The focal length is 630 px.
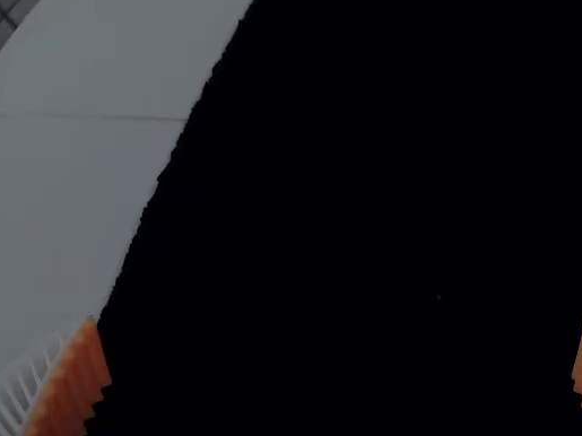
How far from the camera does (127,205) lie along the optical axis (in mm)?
299

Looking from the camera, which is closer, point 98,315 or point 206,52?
point 98,315

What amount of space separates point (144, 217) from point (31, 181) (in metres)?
0.097

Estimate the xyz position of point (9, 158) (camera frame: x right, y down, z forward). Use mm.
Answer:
(-171, -36, 335)

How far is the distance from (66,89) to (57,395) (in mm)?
302

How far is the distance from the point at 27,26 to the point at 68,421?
406mm

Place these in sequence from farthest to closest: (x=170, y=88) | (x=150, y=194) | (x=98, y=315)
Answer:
(x=170, y=88), (x=150, y=194), (x=98, y=315)

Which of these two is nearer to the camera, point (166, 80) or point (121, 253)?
point (121, 253)

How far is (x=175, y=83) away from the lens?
34.6cm

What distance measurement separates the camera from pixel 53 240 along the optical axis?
0.961 ft

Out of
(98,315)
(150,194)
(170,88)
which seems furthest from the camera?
(170,88)

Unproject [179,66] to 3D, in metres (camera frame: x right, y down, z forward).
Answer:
(-0.068, -0.090, 0.355)

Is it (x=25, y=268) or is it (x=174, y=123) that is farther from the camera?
(x=174, y=123)

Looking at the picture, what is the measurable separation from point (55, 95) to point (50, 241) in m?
0.116

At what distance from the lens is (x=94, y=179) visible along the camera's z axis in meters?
0.313

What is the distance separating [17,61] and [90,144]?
133 mm

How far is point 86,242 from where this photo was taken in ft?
0.946

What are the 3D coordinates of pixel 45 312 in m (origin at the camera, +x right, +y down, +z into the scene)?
(-0.117, 0.043, 0.268)

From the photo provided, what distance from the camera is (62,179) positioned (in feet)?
1.038

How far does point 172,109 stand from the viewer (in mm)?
334

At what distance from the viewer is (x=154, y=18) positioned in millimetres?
391

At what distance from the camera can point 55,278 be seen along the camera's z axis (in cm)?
27.9

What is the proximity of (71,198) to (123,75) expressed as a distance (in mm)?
94
